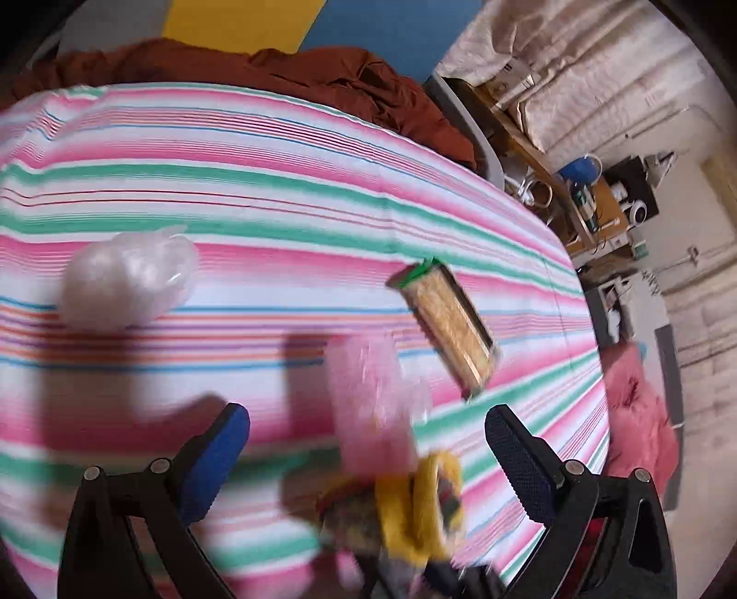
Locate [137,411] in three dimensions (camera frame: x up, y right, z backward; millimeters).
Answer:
(-42, -106, -95)

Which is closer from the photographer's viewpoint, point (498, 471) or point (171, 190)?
point (171, 190)

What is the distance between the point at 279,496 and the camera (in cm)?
11.8

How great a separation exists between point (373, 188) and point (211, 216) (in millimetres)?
140

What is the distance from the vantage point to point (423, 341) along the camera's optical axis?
20.1cm

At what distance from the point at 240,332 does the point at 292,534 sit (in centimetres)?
11.0

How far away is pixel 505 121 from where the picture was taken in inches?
26.76

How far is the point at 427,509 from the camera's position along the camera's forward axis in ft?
0.32

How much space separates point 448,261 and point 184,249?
0.703 feet

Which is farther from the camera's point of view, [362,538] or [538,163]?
[538,163]

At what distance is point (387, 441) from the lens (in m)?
0.11

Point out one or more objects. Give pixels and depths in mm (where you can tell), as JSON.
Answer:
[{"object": "white wad", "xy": [124, 281], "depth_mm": 83}, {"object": "brown cloth", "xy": [322, 73]}, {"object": "pink bag", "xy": [368, 405], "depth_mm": 116}, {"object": "cracker packet", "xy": [447, 322], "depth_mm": 198}]

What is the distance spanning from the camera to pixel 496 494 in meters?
0.19

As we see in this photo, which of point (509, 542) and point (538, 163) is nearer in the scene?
point (509, 542)

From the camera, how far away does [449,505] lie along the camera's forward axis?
0.345 ft

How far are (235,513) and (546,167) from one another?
46.95 inches

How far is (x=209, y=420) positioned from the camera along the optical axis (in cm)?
11.4

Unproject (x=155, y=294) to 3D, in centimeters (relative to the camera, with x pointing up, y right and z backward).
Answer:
(1.2, -8.9, -9.5)
